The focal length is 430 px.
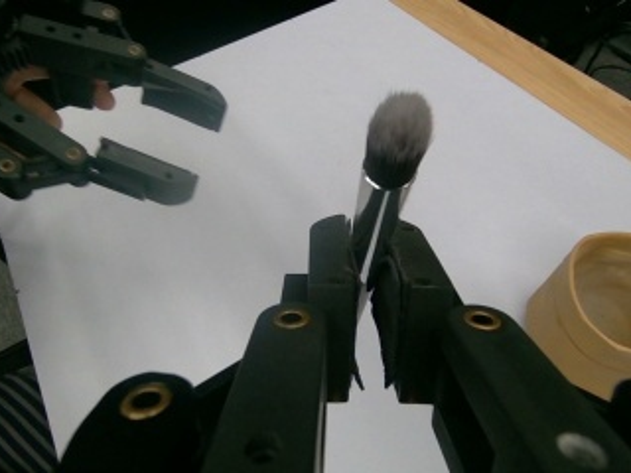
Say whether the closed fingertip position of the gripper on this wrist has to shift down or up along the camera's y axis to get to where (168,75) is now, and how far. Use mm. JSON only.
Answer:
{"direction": "up", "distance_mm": 82}

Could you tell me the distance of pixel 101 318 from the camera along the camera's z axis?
1.059 ft

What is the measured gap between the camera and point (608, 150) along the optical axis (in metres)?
0.378

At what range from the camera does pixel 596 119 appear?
0.430 metres

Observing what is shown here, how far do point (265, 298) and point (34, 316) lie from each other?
0.177m

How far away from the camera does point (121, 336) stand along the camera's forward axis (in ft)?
1.030

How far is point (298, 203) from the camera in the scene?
1.214 ft

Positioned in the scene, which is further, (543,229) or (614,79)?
(614,79)

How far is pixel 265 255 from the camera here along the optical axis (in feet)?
1.127

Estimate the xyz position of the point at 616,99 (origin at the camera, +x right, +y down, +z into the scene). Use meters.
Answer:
(0.318, -0.145, 0.443)

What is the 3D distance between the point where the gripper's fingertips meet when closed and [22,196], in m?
0.144

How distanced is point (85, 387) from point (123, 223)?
5.44 inches

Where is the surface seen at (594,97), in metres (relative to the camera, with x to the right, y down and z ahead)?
(0.298, -0.148, 0.448)

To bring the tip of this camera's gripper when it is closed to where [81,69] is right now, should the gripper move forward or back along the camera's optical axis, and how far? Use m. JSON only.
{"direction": "forward", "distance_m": 0.091}

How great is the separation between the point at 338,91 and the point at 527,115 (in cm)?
19.0

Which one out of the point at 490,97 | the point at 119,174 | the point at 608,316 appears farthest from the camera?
the point at 490,97

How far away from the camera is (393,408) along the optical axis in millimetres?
271

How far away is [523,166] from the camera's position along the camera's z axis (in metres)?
0.375

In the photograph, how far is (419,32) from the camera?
1.636 ft

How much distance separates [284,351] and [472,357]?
28 mm

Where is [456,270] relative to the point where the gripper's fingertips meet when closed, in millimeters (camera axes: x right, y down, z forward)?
(96, 20, 210)

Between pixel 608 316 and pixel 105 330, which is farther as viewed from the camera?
pixel 105 330

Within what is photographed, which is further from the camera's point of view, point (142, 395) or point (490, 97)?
point (490, 97)

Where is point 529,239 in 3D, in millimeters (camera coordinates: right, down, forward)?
(169, 2, 333)

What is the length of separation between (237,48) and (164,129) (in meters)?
0.146

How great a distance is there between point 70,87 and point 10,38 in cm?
4.5

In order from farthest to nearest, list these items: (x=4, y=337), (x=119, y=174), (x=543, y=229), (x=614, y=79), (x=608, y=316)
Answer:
(x=614, y=79) → (x=4, y=337) → (x=543, y=229) → (x=608, y=316) → (x=119, y=174)
